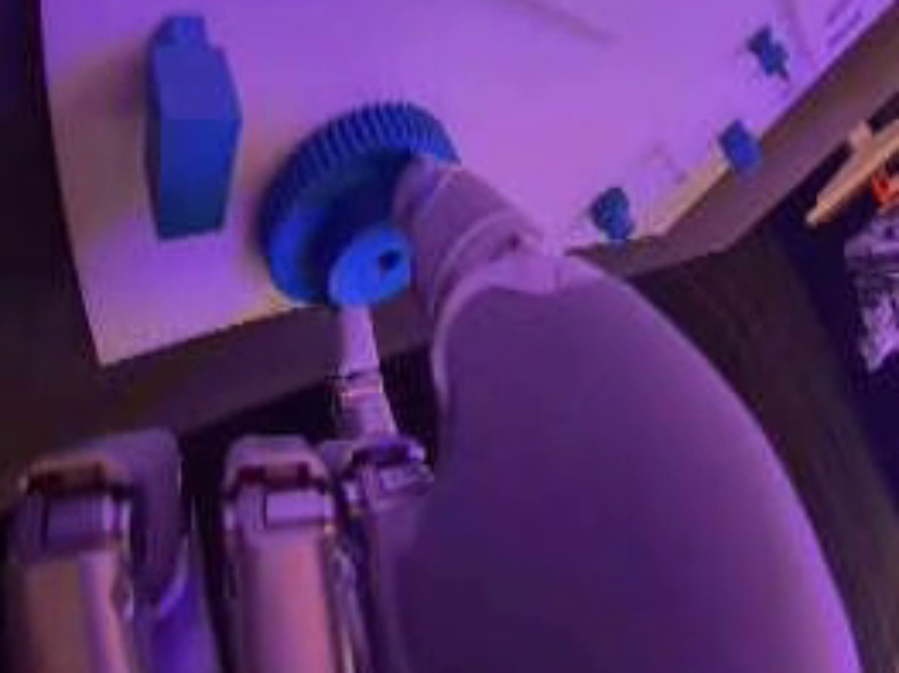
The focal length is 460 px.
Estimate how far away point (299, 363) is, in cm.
21.3
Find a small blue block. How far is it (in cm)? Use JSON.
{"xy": [193, 121], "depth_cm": 5.3}
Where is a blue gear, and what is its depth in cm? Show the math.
Position in the image: (353, 199)
Edge pixels: (306, 303), (393, 102)
Apparent size = √((393 − 306)² + (303 − 102)²) = 219 px
Real size ≈ 5.3 cm
Distance from the camera = focal length × real size / apparent size = 460 × 5.3 / 219 = 11.1 cm
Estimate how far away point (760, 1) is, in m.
0.141
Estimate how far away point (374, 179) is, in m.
0.109
